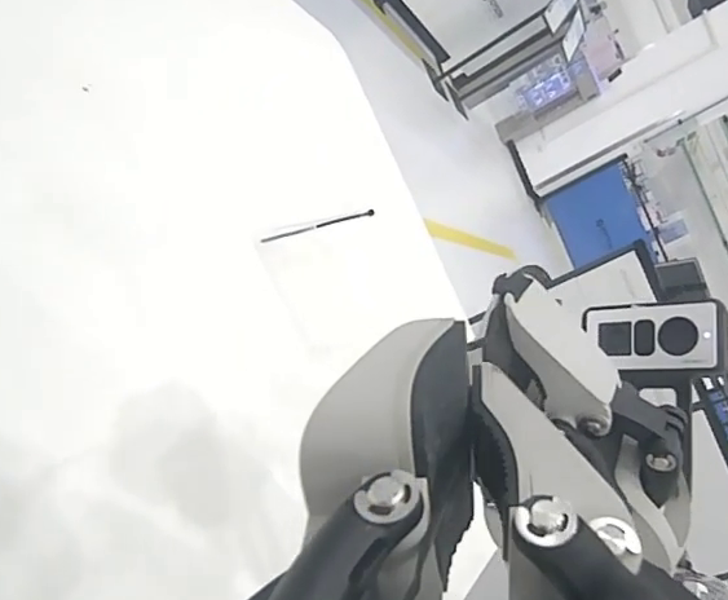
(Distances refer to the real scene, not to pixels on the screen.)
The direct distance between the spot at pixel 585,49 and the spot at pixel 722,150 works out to 152cm.
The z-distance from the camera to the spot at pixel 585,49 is 344cm.
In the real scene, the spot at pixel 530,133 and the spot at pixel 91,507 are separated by 389cm, point to point.
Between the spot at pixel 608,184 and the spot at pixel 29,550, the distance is 402cm.
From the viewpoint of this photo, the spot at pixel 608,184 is 373cm away.
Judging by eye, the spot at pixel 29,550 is 21cm from the camera.
